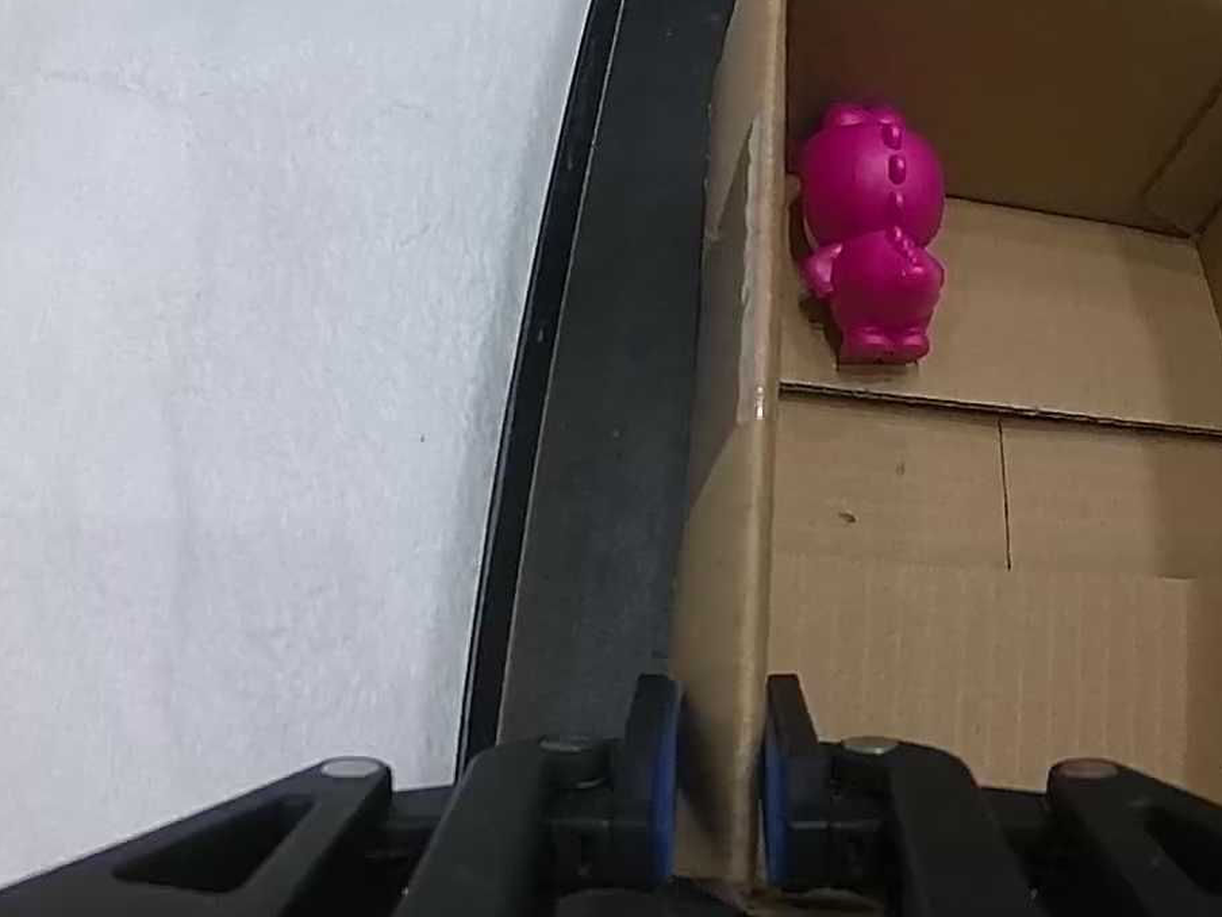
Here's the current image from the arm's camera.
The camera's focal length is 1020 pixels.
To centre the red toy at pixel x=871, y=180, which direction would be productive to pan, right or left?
right

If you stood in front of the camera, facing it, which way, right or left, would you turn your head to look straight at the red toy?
left

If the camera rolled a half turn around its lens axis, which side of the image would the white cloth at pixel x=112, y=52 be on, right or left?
right

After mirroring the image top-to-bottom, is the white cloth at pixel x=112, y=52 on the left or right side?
left

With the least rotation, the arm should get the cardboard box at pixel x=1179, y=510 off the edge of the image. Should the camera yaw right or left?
left

